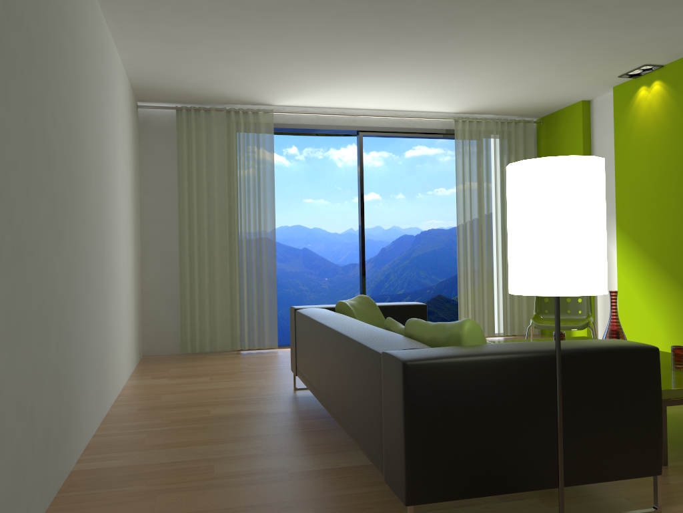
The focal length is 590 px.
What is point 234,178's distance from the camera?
6274 millimetres

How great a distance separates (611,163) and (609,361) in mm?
4582

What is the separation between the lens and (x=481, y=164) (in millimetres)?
6967

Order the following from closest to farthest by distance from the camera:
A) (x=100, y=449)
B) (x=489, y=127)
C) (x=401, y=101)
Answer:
(x=100, y=449) → (x=401, y=101) → (x=489, y=127)

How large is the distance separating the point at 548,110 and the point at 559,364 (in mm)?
5688

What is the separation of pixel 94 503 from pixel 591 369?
6.57ft

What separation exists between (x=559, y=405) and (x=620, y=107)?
4.92 metres

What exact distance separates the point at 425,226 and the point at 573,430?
11008 mm

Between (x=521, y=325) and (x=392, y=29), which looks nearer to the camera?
(x=392, y=29)

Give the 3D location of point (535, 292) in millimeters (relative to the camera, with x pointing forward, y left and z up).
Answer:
(1707, -559, -103)

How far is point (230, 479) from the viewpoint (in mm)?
2625

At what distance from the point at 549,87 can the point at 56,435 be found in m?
5.30

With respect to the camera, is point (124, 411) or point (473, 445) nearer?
point (473, 445)

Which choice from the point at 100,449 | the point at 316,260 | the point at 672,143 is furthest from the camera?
the point at 316,260

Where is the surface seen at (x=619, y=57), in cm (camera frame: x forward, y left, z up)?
(504, -237, 169)

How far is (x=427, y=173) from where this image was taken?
1296 cm

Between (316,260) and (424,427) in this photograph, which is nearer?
(424,427)

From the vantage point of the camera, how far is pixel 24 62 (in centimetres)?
214

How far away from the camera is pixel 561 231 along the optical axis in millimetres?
1670

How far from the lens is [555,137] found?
6.89 metres

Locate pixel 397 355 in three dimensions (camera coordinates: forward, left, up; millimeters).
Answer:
(2063, -194, -343)

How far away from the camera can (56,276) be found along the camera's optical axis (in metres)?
2.56

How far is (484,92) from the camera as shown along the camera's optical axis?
6024 millimetres
